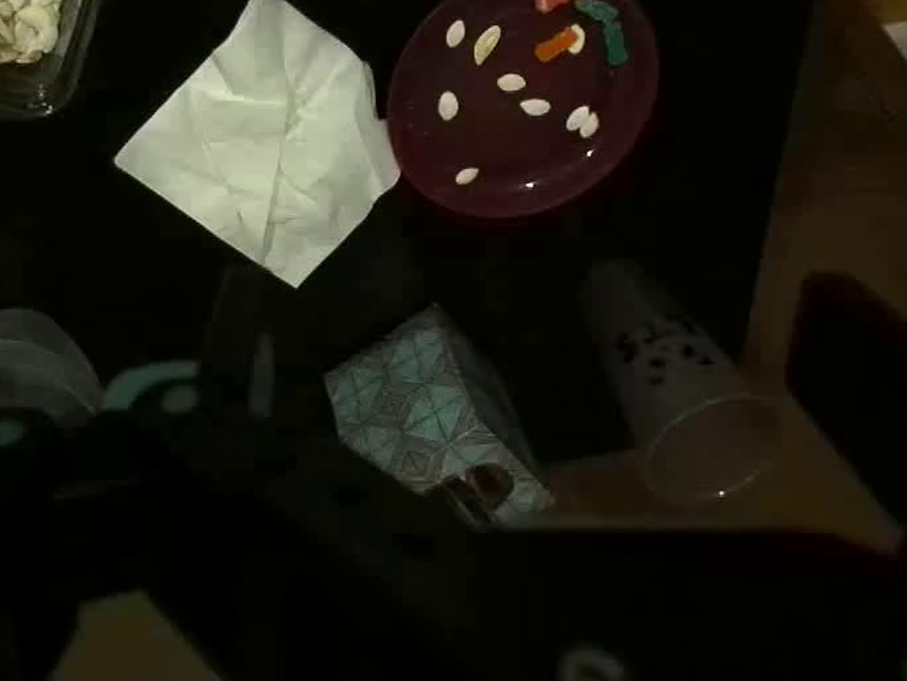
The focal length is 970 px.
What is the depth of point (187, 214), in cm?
66.1
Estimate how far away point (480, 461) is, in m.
0.653
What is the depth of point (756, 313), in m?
0.875
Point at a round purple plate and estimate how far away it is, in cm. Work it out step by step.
Location: (541, 164)
Edge pixels: (389, 91), (655, 91)
Apparent size = 655 - 389 = 266 px
Real size ≈ 18.3 cm
Depth = focal length × real size / apparent size = 970 × 18.3 / 266 = 66.7 cm
